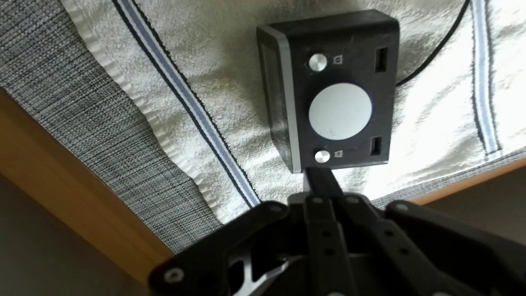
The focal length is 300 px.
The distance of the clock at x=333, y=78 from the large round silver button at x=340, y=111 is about 2.1 cm.
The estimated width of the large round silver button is 3.9 cm.
